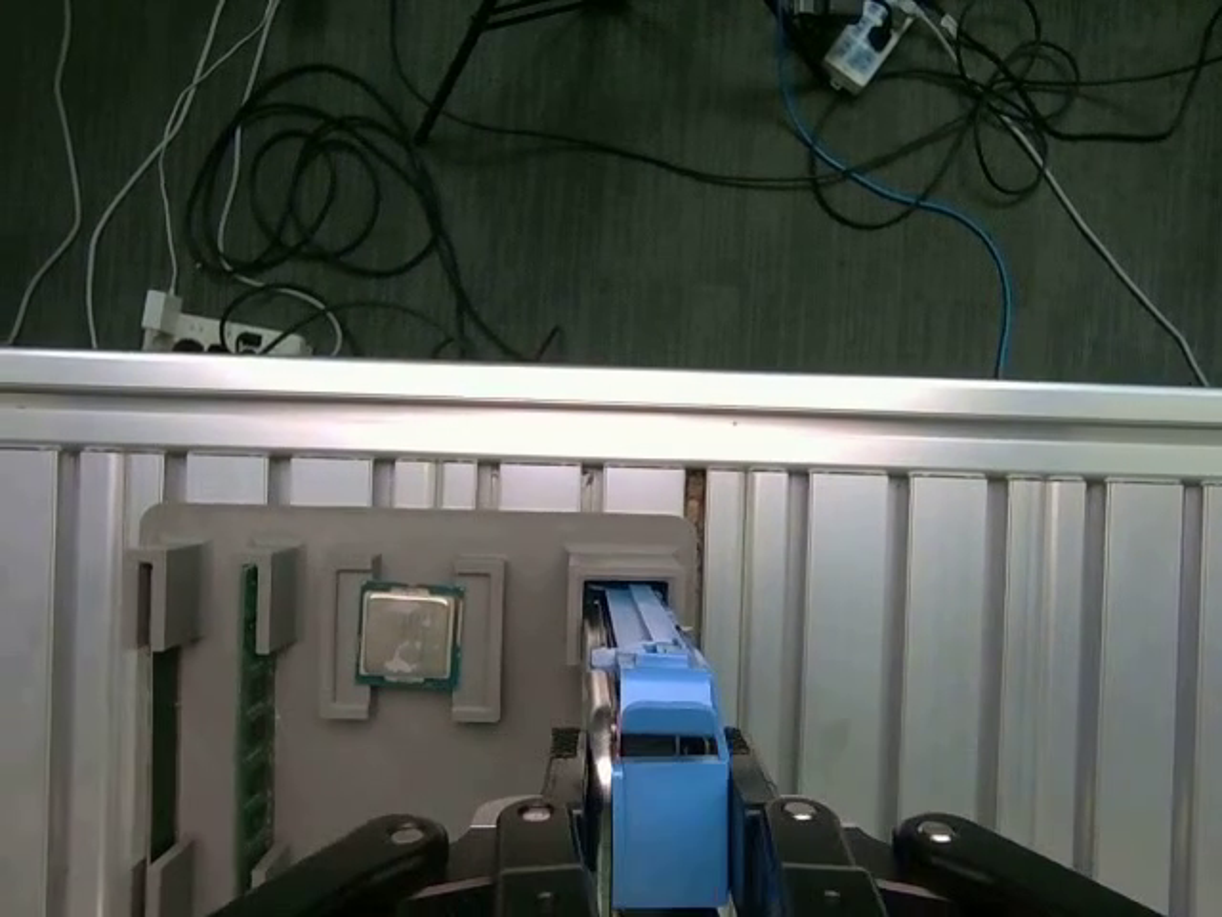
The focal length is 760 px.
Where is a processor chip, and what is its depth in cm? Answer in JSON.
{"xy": [409, 621], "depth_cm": 26.9}
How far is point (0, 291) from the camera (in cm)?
113.4
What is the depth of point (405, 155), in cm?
113.5
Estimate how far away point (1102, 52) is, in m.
1.15
